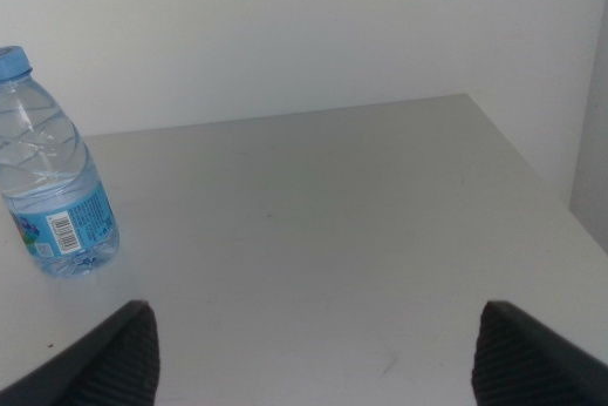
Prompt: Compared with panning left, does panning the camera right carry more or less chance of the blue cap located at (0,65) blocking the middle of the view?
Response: Less.

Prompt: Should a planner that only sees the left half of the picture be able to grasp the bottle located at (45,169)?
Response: Yes.

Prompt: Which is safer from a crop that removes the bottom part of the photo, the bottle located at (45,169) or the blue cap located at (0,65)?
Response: The blue cap.

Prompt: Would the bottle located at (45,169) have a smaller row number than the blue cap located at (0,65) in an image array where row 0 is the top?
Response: No.

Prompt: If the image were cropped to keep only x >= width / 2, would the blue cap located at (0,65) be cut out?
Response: Yes.

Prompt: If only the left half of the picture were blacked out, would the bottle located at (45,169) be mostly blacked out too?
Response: Yes.

